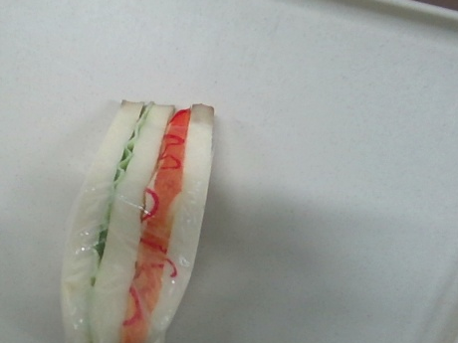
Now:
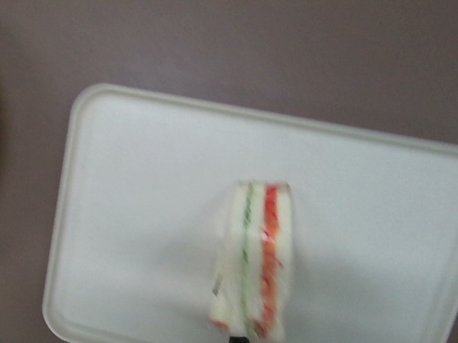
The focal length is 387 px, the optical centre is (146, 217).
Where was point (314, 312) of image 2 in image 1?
[244, 314]
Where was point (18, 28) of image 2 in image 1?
out of view
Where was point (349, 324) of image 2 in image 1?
[298, 332]
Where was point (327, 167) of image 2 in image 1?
[278, 66]
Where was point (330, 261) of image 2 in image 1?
[273, 234]
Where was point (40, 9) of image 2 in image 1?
out of view
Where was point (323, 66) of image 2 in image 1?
out of view
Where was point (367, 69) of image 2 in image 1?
out of view
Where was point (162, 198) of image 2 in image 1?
out of view
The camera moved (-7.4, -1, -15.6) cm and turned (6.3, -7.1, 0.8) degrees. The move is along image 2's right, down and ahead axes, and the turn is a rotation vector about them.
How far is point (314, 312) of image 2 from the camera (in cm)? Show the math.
In image 1: (244, 314)
Lens distortion: small
With the camera's turn undone = (244, 314) rotated by (-6.3, 7.1, -0.8) degrees = (303, 364)
Disparity in y = 364 − 312 = 52 px
Pixels from centre = 364 − 217 = 147 px
Depth = (focal length × move down − pixels from centre × move ahead) / disparity = (387 × (-1) − 147 × (-15.6)) / 52 = (-387 − (-2293.2)) / 52 = 1906.2 / 52 = 36.7 cm
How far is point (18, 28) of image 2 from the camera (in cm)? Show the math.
In image 1: out of view, so can't triangulate
Depth ≈ 37.8 cm
